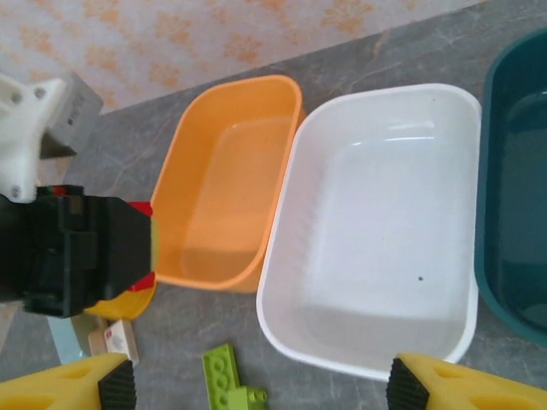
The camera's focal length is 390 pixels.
Question: What's the approach distance from the fingertips to the dark teal tub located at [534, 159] in centimeters? Digits only.
Answer: 24.8

Question: Left or right: where is the dark teal tub relative to the jaws?
Answer: right

